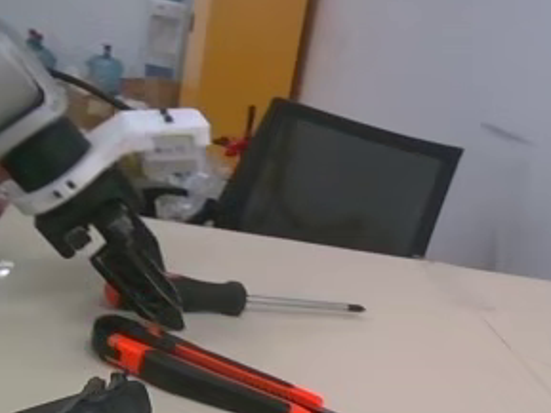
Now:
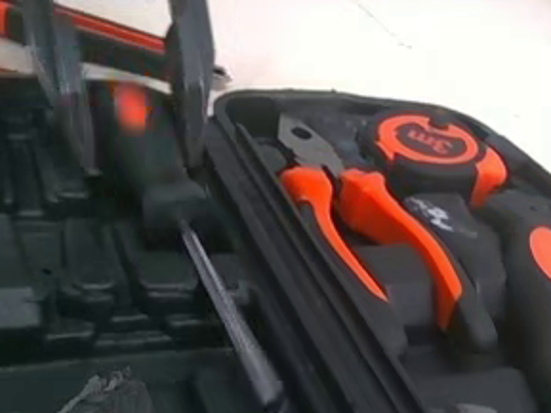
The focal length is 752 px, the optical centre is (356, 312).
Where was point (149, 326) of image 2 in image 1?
out of view
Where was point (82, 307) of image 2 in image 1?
out of view
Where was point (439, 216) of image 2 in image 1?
out of view
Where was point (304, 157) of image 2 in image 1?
out of view
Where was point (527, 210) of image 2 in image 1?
out of view
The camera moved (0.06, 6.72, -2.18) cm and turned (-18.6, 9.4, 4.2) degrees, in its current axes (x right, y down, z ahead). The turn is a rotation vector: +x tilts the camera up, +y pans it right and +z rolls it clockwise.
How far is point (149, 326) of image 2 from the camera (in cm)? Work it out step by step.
In image 1: out of view, so can't triangulate
Estimated depth ≈ 22.7 cm
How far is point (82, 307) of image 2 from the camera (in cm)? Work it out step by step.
In image 1: out of view, so can't triangulate
Estimated depth ≈ 21.9 cm
